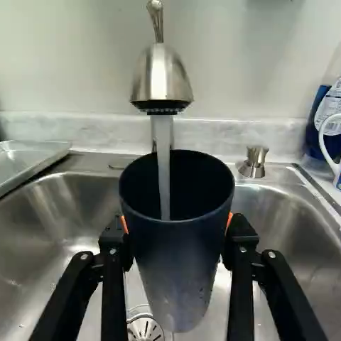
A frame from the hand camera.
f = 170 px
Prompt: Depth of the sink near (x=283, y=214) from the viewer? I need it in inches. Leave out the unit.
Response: 11.7

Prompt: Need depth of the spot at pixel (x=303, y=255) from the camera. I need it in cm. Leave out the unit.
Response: 25.8

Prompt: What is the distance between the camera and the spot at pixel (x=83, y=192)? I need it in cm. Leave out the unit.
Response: 39.4

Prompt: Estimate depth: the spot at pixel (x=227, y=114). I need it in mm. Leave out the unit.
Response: 417

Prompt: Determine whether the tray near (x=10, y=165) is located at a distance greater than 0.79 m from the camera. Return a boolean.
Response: false

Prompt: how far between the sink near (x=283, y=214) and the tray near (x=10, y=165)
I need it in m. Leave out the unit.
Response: 0.611

